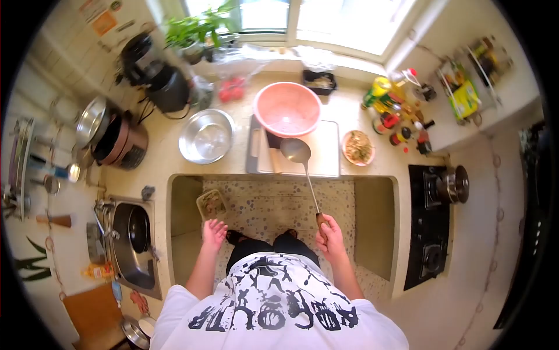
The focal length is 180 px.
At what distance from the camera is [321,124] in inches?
34.35

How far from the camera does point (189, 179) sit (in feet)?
4.321

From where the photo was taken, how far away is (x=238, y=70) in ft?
2.535

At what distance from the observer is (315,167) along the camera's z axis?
32.84 inches

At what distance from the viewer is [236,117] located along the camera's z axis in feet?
2.874

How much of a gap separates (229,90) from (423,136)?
1159 mm

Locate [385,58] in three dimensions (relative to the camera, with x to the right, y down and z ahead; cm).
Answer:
(65.8, -67.4, 76.6)

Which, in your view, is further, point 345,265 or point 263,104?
point 263,104

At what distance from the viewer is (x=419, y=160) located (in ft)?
2.780

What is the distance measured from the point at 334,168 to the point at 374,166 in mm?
248

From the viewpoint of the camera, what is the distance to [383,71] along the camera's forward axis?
31.46 inches

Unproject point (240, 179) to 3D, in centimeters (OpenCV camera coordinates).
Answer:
(-30.7, 7.7, 159.7)

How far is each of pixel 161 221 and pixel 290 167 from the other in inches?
26.83

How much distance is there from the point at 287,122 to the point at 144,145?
762 mm

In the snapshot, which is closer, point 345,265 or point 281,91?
point 345,265

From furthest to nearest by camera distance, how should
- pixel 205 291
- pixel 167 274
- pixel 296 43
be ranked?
pixel 296 43
pixel 167 274
pixel 205 291

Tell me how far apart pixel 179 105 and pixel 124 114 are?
0.341m

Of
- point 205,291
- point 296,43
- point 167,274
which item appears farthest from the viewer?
point 296,43

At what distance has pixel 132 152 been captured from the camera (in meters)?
0.678

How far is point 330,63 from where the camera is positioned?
0.738m

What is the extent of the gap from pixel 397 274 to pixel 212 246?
97.0 cm

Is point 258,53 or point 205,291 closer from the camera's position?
point 205,291

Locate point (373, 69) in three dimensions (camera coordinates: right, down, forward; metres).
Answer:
(0.560, -0.573, 0.789)
